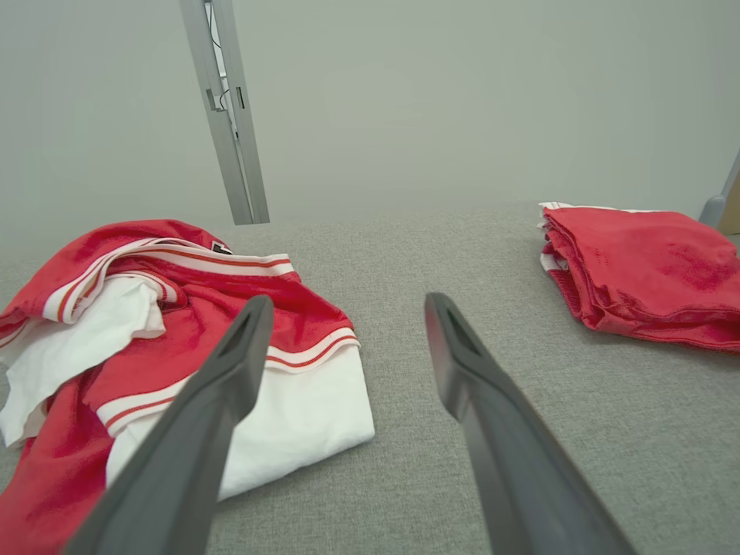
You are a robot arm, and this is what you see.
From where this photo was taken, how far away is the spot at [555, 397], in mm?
Its depth is about 237 millimetres.
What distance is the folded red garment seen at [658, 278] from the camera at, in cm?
Approximately 29 centimetres.
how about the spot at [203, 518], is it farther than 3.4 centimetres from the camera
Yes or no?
yes
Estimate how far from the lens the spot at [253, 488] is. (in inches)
I'd say 7 inches.
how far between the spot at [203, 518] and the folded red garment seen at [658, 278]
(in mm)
They're about 327 millimetres apart.
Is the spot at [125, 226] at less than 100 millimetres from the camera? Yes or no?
no
